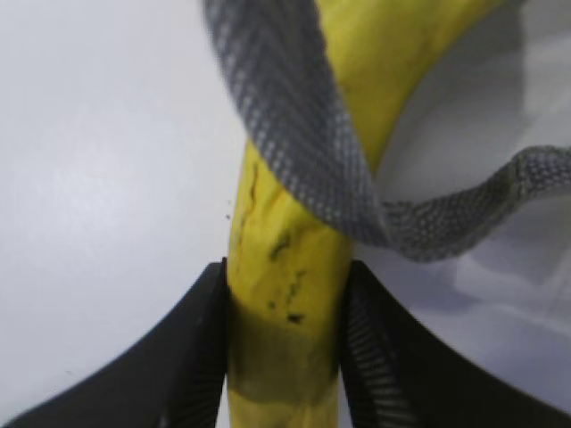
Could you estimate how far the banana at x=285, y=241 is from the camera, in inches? Depth: 3.6 in.
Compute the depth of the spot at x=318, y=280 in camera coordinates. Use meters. Around 0.095 m.
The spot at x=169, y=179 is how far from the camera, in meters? It's roughly 0.143 m from the lens.
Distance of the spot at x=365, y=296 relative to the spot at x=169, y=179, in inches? approx 3.1 in
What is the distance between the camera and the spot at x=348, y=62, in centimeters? Around 8.2 cm.
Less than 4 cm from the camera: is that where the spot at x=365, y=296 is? No
